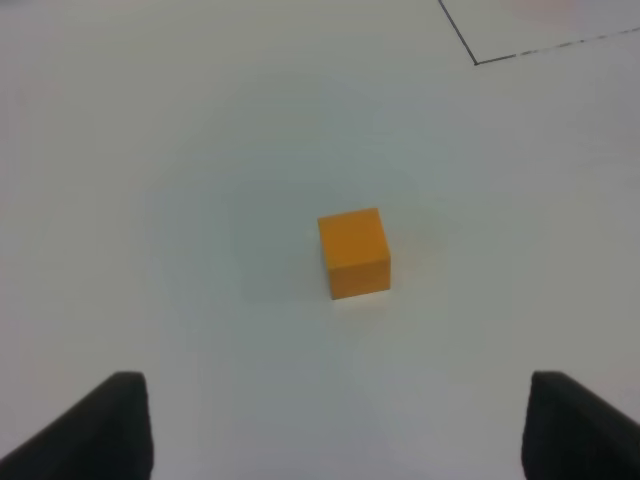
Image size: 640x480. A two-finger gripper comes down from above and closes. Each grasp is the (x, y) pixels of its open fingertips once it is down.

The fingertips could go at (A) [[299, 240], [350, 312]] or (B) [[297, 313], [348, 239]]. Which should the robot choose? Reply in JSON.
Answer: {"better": "A", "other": "finger_hits_object"}

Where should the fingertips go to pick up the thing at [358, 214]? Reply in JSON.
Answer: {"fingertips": [[306, 272], [399, 254]]}

